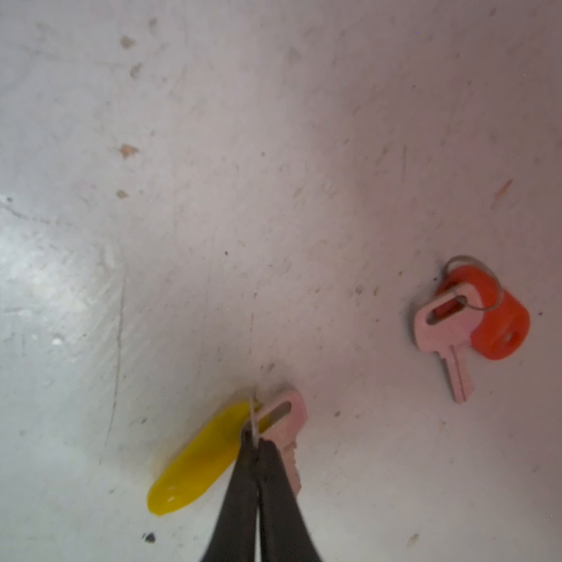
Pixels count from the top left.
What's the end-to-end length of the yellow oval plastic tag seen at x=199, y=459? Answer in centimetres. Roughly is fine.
My estimate is 4 centimetres.
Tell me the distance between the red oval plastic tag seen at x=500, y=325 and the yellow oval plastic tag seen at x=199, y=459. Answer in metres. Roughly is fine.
The distance is about 0.12 metres.
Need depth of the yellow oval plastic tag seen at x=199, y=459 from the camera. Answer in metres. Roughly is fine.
Roughly 0.10 metres from the viewpoint.
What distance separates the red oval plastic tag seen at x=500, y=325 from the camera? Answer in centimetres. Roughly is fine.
It's 12 centimetres away.
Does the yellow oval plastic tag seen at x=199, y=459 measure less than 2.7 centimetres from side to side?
Yes
